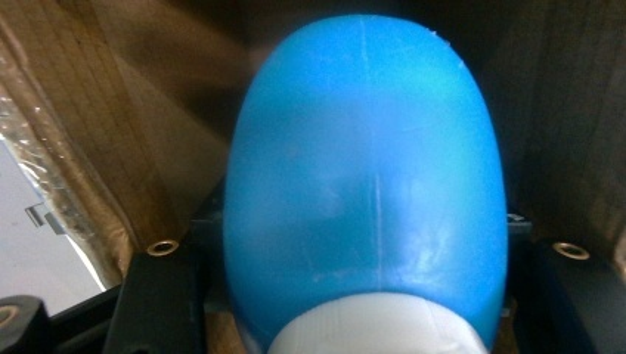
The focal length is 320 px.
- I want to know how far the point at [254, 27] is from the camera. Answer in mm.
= 183
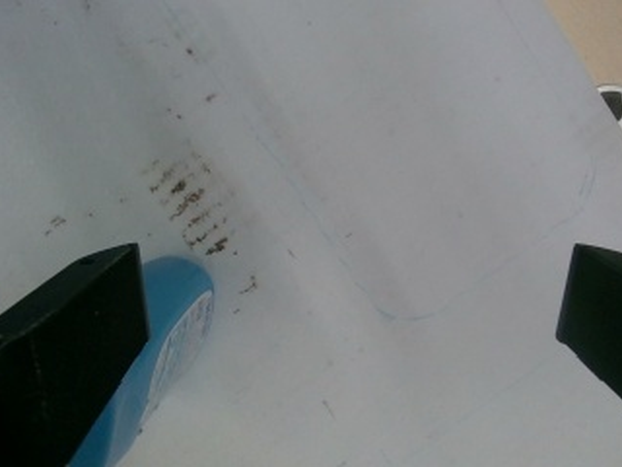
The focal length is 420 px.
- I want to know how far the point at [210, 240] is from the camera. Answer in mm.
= 274
